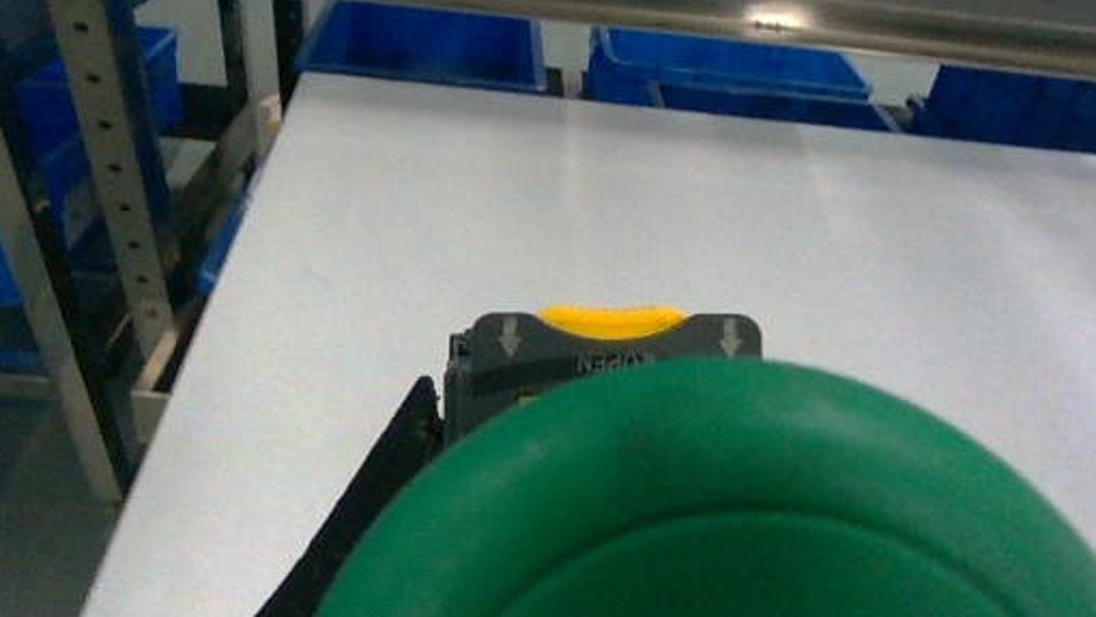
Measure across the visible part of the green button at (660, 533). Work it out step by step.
Actual span ≈ 5.6 cm
Endpoints: (366, 533), (1077, 533)
Span in pixels = 1077 - 366 = 711 px
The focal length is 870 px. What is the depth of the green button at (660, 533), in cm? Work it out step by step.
Depth = focal length · actual span / span in pixels = 870 · 5.6 / 711 = 6.9 cm
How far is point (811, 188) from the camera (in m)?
0.573
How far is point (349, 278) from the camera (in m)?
0.468
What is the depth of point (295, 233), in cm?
49.1
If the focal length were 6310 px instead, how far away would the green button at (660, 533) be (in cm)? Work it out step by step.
Depth = focal length · actual span / span in pixels = 6310 · 5.6 / 711 = 49.7 cm
